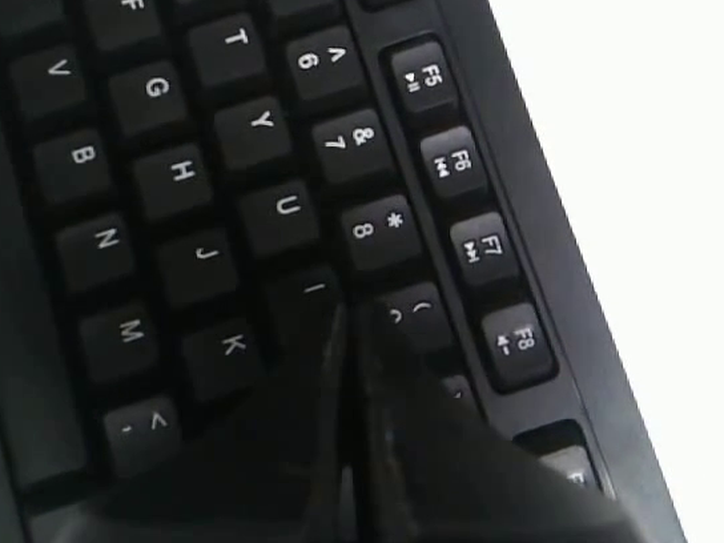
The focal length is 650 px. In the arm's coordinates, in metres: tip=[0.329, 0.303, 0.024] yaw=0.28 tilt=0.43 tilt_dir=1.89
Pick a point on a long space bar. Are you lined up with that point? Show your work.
Long space bar: at (3, 277)
Where the gripper would land: (348, 372)
Error right in the picture ≈ -0.072 m
Error up in the picture ≈ 0.018 m
Picture right, in the arm's axes = (cos(yaw), sin(yaw)) = (cos(0.28), sin(0.28)) = (0.961, 0.276)
Picture up, in the arm's axes = (-sin(yaw), cos(yaw)) = (-0.276, 0.961)
Move = error right · picture right + error up · picture up = -0.072 · (0.961, 0.276) + 0.018 · (-0.276, 0.961) = (-0.074, -0.003) m
New position = tip + move = (0.329, 0.303) + (-0.074, -0.003) = (0.255, 0.300) m
Length of the move = √((-0.074)² + (-0.003)²) = 0.074 m
Lined up (within 0.02 m)? 0.074 ≥ 0.02, so no
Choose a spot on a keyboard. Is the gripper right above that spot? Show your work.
Keyboard: at (213, 127)
Where the gripper would land: (348, 372)
Error right in the picture ≈ -0.029 m
Error up in the picture ≈ 0.050 m
Picture right, in the arm's axes = (cos(yaw), sin(yaw)) = (cos(0.28), sin(0.28)) = (0.961, 0.276)
Picture up, in the arm's axes = (-sin(yaw), cos(yaw)) = (-0.276, 0.961)
Move = error right · picture right + error up · picture up = -0.029 · (0.961, 0.276) + 0.050 · (-0.276, 0.961) = (-0.042, 0.040) m
New position = tip + move = (0.329, 0.303) + (-0.042, 0.040) = (0.287, 0.343) m
Length of the move = √((-0.042)² + 0.040²) = 0.058 m
Lined up (within 0.02 m)? 0.058 ≥ 0.02, so no
